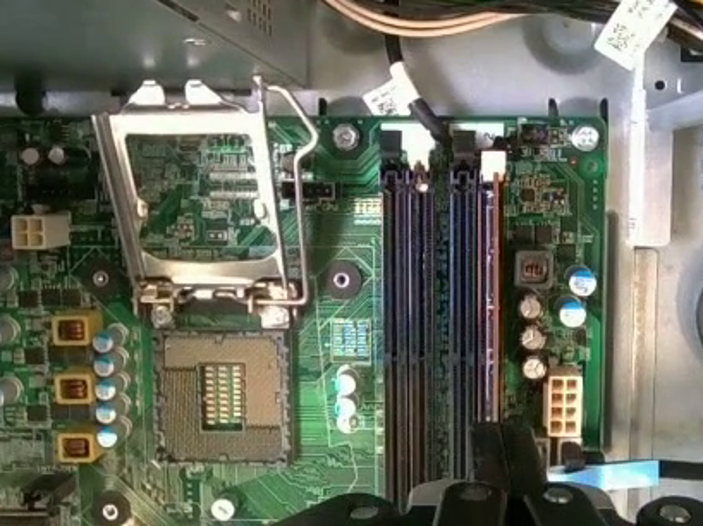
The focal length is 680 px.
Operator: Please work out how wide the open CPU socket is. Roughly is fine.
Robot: 4 centimetres, roughly.
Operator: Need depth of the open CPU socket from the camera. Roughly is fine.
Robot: The camera is 21 centimetres from the open CPU socket.
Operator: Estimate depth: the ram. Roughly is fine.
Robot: Maybe 20 centimetres.
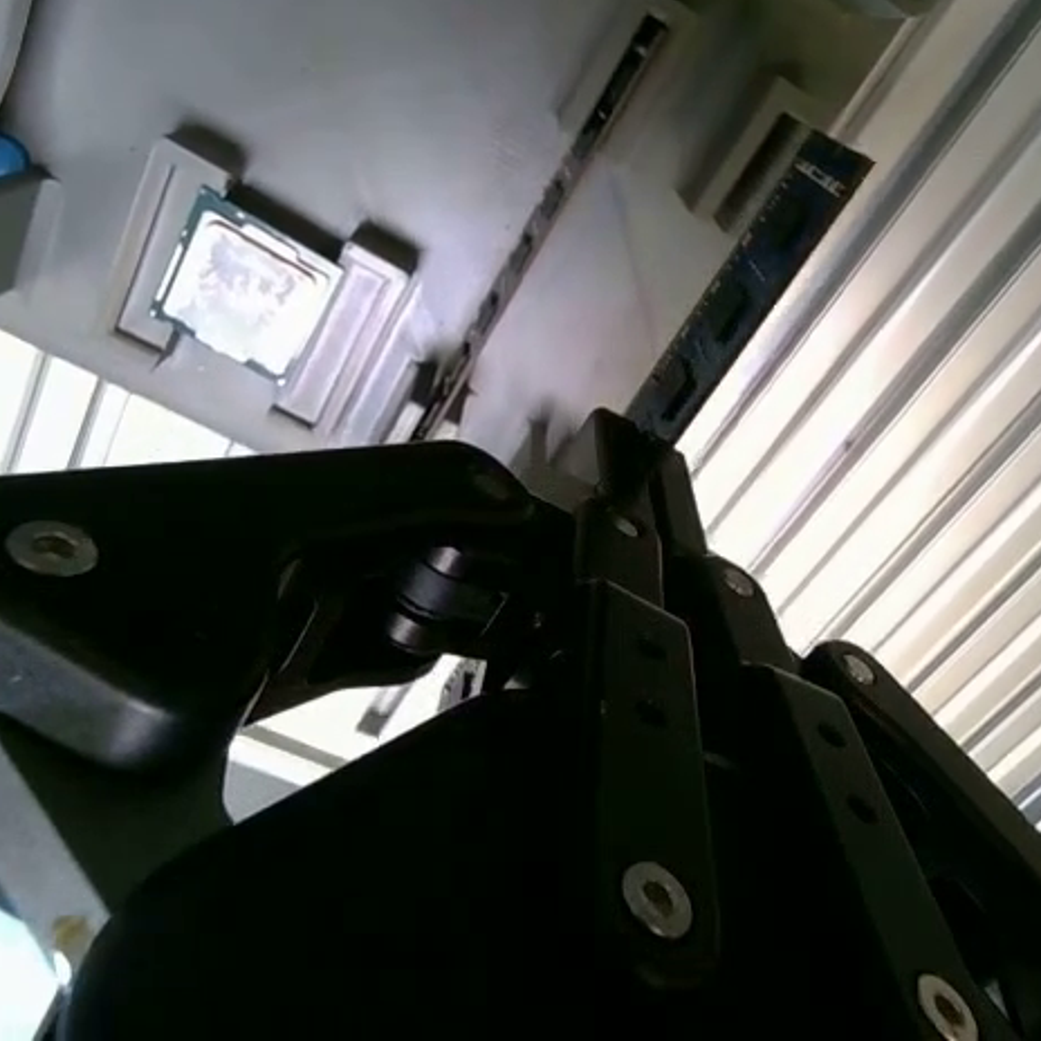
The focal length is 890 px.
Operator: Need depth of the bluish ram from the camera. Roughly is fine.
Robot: The camera is 14 centimetres from the bluish ram.
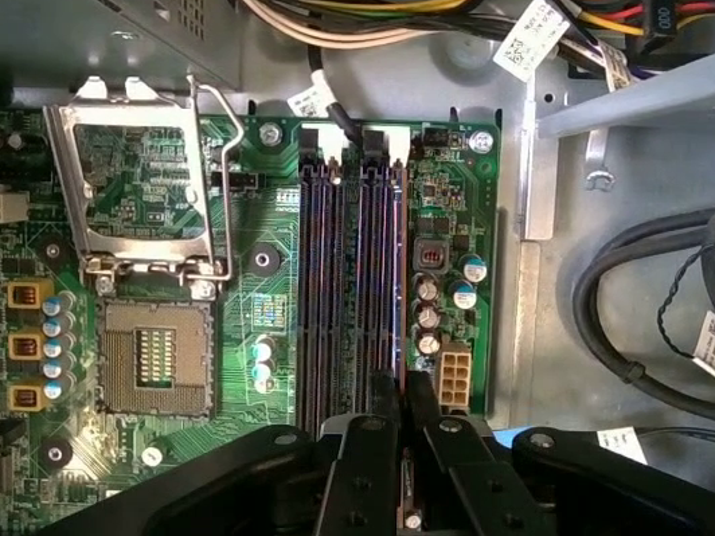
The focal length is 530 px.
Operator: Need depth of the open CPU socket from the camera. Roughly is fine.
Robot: The camera is 19 centimetres from the open CPU socket.
